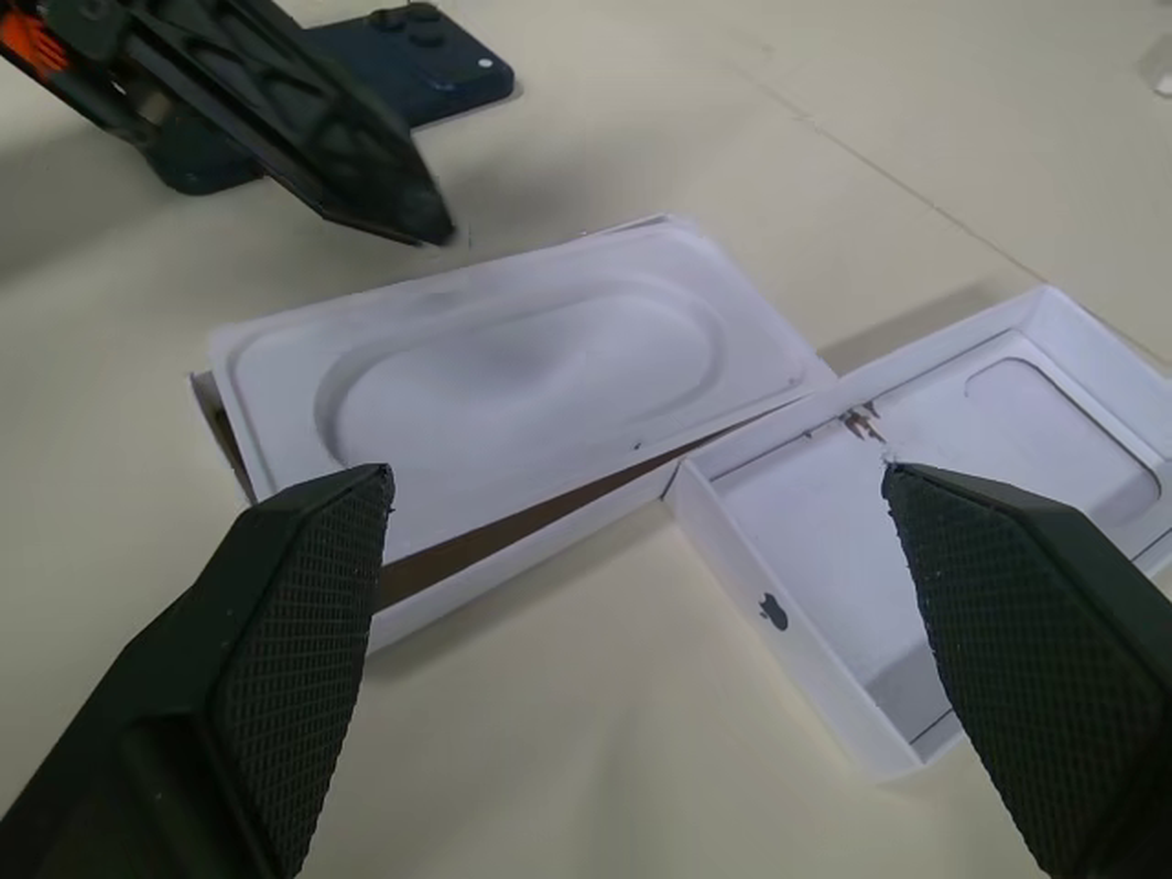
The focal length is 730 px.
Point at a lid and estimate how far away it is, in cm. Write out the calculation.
Pixel: (515, 379)
Opposite edges: (245, 460), (788, 324)
Span in pixels = √((788 - 245)² + (460 - 324)²) = 560 px
Actual span ≈ 17.5 cm
Depth = focal length · actual span / span in pixels = 730 · 17.5 / 560 = 22.8 cm
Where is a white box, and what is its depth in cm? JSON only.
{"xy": [1022, 394], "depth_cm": 24.9}
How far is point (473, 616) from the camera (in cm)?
18.5
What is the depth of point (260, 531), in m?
0.07
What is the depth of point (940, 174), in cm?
32.7
